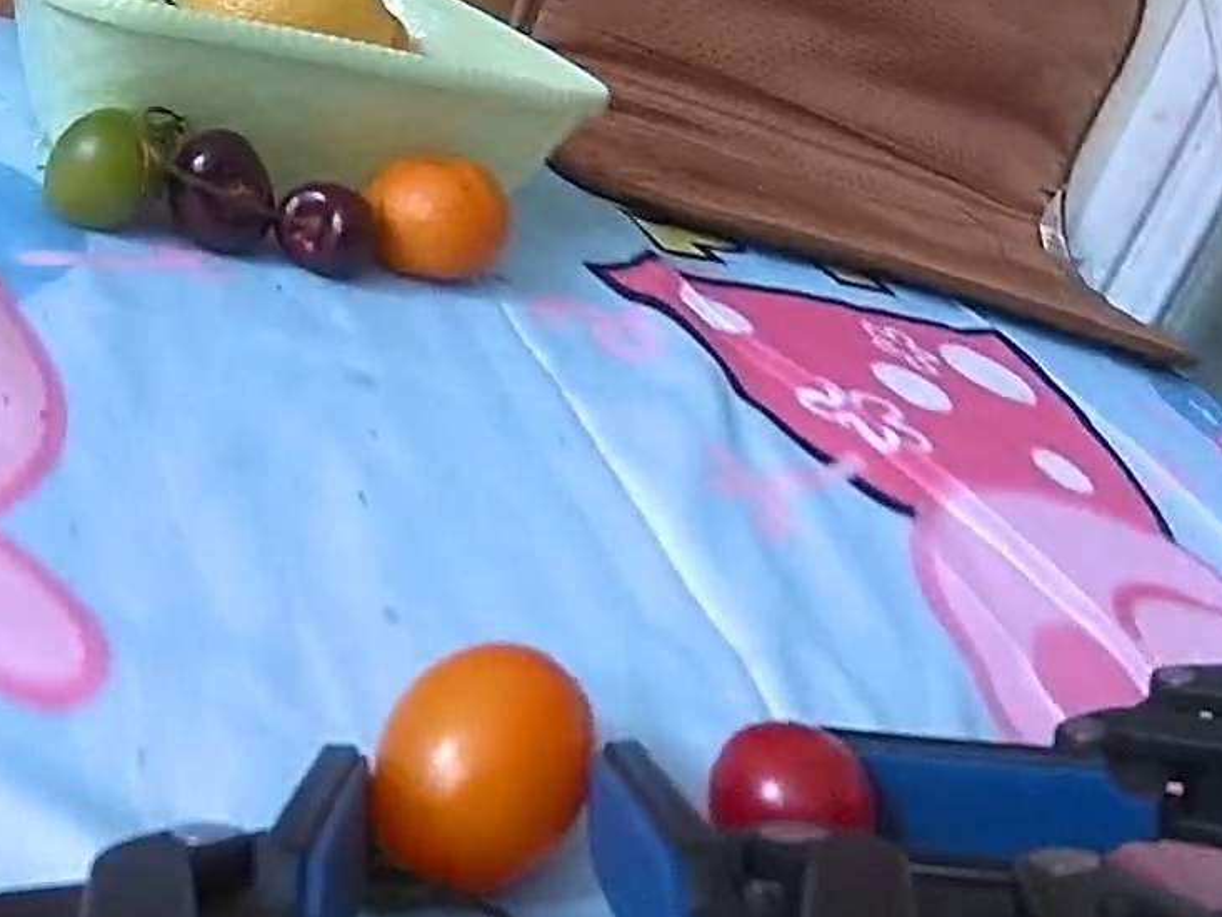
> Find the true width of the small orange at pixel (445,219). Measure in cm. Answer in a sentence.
The breadth of the small orange at pixel (445,219) is about 3.6 cm.
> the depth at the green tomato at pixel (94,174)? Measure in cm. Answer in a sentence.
The z-distance from the camera to the green tomato at pixel (94,174) is 27.8 cm.
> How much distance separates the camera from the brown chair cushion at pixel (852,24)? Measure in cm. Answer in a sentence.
The brown chair cushion at pixel (852,24) is at a depth of 58.8 cm.
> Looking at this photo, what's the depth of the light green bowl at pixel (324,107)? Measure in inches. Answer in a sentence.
The camera sees the light green bowl at pixel (324,107) at a depth of 12.1 in.
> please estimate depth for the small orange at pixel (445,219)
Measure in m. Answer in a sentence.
From the lens, the small orange at pixel (445,219) is about 0.315 m away.
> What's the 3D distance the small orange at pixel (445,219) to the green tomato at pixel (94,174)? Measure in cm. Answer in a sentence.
A string stretched from the small orange at pixel (445,219) to the green tomato at pixel (94,174) would measure 9.0 cm.
